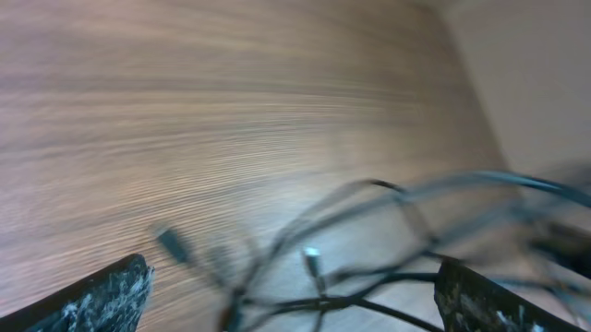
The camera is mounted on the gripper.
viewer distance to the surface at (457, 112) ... 0.619 m.
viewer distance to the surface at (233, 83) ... 0.303 m.
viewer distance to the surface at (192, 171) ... 0.251 m.
